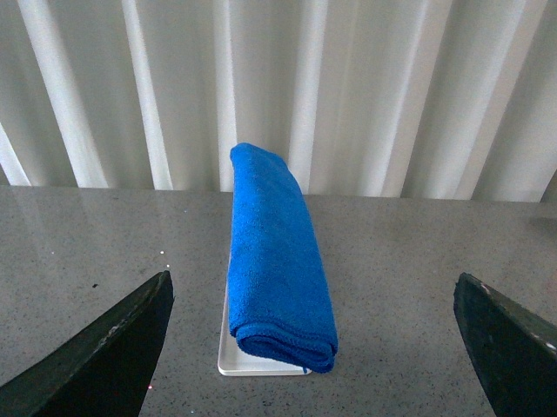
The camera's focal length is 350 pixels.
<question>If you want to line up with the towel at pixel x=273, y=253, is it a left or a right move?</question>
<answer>left</answer>
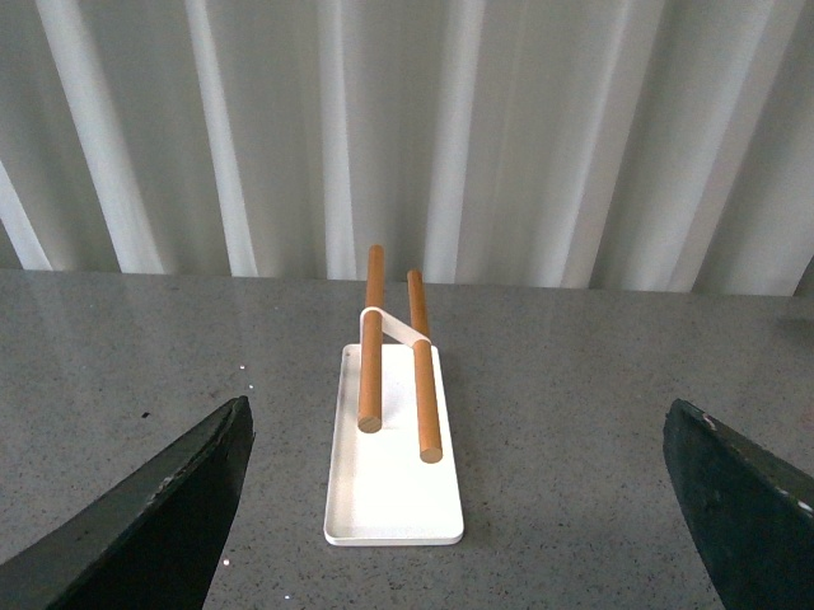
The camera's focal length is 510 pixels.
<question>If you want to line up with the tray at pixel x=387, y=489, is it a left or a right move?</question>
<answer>left</answer>
